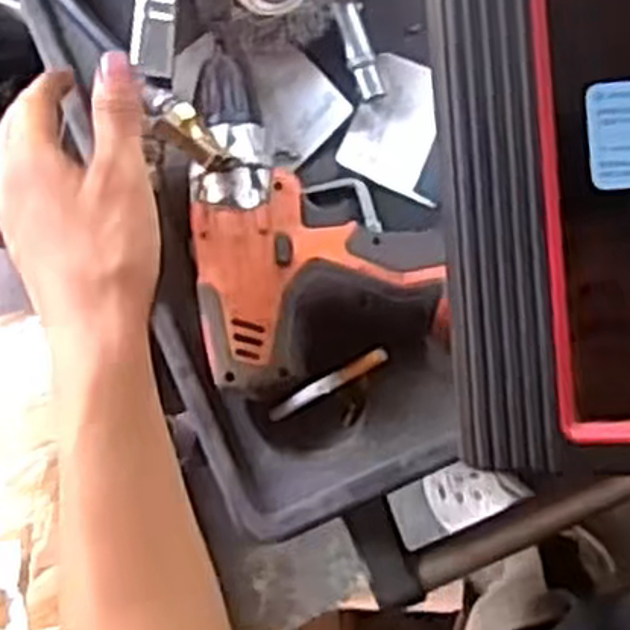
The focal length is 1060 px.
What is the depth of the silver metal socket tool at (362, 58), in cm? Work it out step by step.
Edges: (345, 1), (373, 102)
Real span across the line of sight ≈ 6.0 cm
Span in pixels = √((373 - 345)² + (102 - 1)²) = 105 px
Depth = focal length × real span / span in pixels = 1060 × 6.0 / 105 = 60.6 cm
